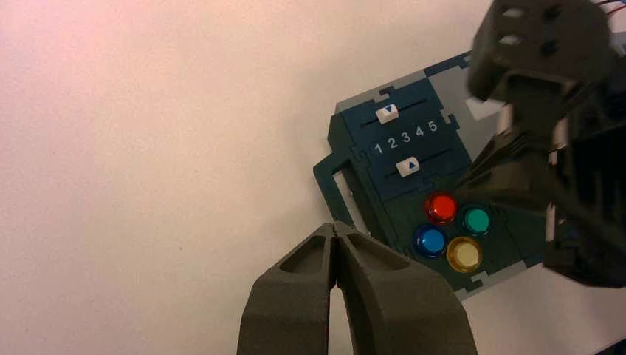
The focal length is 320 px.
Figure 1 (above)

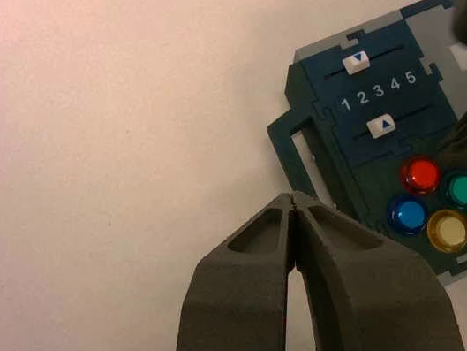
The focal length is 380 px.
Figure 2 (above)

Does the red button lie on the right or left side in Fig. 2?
right
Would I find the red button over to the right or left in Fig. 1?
right
